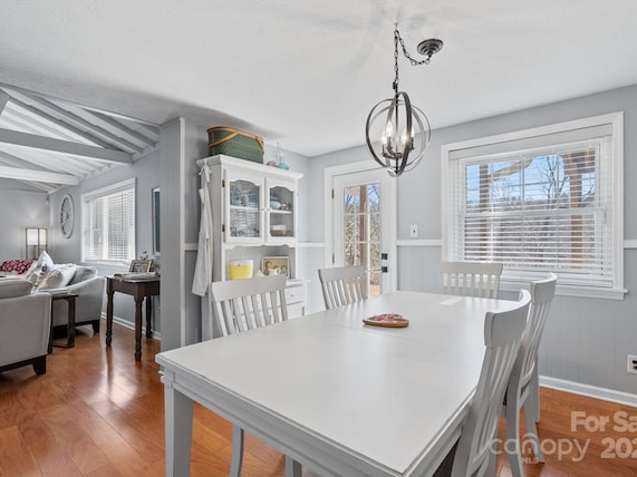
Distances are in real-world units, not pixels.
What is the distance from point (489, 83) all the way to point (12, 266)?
25.9 feet

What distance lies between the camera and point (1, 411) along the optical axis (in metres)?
2.40

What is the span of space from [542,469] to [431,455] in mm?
1560

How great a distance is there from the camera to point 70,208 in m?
6.43

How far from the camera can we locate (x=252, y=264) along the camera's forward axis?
3.31 m

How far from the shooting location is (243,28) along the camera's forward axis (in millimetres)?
1772

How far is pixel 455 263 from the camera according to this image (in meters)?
2.70

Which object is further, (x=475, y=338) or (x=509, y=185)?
(x=509, y=185)

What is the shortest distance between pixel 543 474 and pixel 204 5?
2.86 m

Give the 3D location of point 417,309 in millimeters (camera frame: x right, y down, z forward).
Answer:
(622, 442, 2088)

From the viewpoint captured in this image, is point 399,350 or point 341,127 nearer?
point 399,350

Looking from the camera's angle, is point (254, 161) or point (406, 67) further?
point (254, 161)

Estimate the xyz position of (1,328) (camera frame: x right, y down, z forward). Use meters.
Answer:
(-2.52, 0.72, 2.77)

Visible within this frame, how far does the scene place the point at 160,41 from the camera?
6.21ft

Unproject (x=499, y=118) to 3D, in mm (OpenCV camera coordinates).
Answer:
(1595, -1056, 2924)

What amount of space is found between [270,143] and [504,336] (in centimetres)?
338

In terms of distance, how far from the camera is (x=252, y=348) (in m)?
1.38

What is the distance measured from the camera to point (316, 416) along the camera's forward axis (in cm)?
84

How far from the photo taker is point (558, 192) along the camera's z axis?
2670mm

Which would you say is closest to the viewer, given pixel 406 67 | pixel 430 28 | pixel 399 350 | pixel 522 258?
pixel 399 350

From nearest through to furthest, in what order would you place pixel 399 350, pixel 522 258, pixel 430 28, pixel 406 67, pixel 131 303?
pixel 399 350 → pixel 430 28 → pixel 406 67 → pixel 522 258 → pixel 131 303

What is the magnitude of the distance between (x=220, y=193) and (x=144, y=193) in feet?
6.41

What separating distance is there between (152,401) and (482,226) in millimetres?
3083
